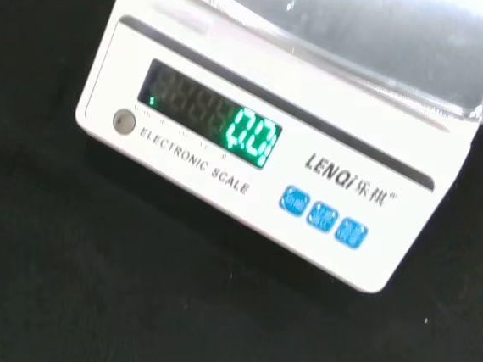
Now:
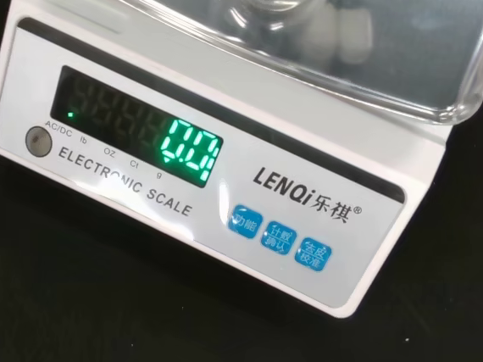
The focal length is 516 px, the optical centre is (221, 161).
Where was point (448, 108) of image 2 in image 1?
[475, 108]
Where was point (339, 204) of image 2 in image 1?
[377, 189]
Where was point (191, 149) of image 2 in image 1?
[252, 136]
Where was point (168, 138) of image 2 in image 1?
[233, 125]
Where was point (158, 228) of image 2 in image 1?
[217, 202]
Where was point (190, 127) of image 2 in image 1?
[253, 116]
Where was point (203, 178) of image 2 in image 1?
[261, 161]
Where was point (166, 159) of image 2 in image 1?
[230, 144]
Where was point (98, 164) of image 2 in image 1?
[172, 144]
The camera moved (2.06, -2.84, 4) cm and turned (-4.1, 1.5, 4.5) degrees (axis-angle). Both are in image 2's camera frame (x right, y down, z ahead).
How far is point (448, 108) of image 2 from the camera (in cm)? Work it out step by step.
Match in image 1: (475, 108)
Lens distortion: small
Corrected for the turn = (475, 108) rotated by (4.1, -1.5, -4.5) degrees = (455, 52)
Disparity in y = 52 − 108 = -56 px
Pixels from centre = 52 − 161 = -109 px
Depth = (focal length × move down − pixels from centre × move ahead) ÷ disparity = (516 × (-2.84) − (-109) × 4) ÷ (-56) = (-1465.44 − (-436)) ÷ (-56) = -1029.44 ÷ (-56) = 18.4 cm
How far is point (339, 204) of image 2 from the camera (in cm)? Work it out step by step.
Match in image 1: (377, 189)
Lens distortion: small
Corrected for the turn = (377, 189) rotated by (4.1, -1.5, -4.5) degrees = (363, 140)
Disparity in y = 140 − 204 = -64 px
Pixels from centre = 140 − 161 = -21 px
Depth = (focal length × move down − pixels from centre × move ahead) ÷ disparity = (516 × (-2.84) − (-21) × 4) ÷ (-64) = (-1465.44 − (-84)) ÷ (-64) = -1381.44 ÷ (-64) = 21.6 cm
